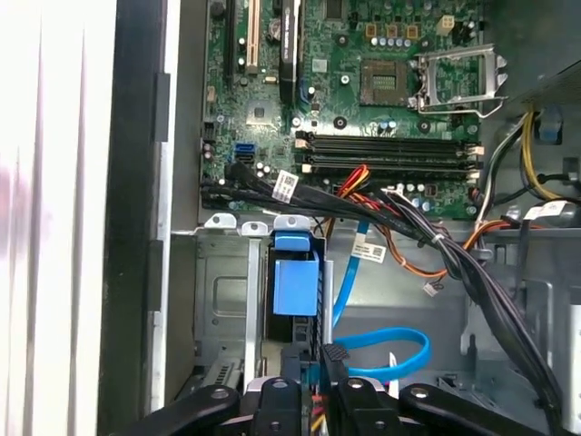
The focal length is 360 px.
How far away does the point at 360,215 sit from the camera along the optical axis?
25.2cm

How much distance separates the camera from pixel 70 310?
1.074ft

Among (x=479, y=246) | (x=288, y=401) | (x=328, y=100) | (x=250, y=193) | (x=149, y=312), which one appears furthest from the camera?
(x=328, y=100)

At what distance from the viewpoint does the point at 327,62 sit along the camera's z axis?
32.1cm

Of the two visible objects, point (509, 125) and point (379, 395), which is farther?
point (509, 125)

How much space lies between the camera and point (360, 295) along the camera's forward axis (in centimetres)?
33.0

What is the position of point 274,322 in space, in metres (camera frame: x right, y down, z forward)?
(-0.007, 0.050, 0.178)

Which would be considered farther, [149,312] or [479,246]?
[479,246]

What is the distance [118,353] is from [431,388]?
0.126 metres

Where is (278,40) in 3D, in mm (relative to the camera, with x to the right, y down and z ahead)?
(-9, -160, 316)

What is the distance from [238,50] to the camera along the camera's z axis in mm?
315

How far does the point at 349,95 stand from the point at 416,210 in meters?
0.125

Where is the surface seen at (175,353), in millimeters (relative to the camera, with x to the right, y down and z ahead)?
(-77, 90, 245)

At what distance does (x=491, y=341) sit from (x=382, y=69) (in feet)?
0.799

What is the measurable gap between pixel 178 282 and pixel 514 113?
1.032 feet

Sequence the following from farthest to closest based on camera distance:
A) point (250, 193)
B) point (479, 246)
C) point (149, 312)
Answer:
point (479, 246) → point (250, 193) → point (149, 312)

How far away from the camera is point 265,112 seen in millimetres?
318

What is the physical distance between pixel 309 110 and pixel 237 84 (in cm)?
6.7

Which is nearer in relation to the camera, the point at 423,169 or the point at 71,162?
the point at 423,169

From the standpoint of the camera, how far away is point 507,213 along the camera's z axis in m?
0.324

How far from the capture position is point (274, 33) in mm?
314

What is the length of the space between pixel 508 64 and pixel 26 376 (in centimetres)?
50.1

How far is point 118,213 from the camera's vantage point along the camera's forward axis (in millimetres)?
156
